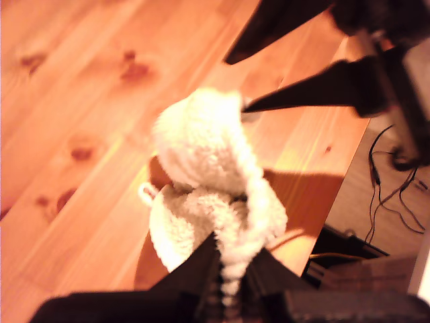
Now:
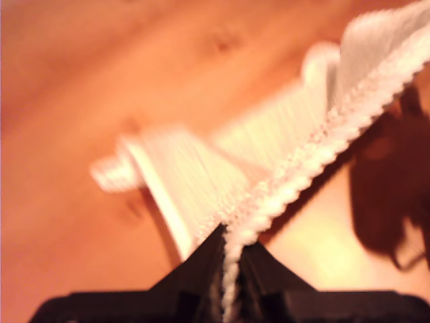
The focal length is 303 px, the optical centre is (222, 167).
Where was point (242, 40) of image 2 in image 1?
[29, 70]
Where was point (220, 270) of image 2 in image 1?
on the gripper
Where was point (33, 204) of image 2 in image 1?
out of view
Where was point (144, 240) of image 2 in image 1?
out of view
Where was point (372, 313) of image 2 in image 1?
on the gripper
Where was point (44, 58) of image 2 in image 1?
out of view
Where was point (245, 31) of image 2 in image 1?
[31, 61]
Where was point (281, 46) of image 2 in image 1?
[67, 72]
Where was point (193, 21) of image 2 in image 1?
out of view
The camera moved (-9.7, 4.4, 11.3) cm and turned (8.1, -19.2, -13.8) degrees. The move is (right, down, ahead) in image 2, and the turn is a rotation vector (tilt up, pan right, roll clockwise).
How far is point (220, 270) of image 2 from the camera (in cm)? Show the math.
In image 1: it moves with the camera, so can't triangulate
Estimated depth: about 10.1 cm
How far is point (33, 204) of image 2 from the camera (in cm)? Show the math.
In image 1: out of view, so can't triangulate
Estimated depth: about 28.6 cm
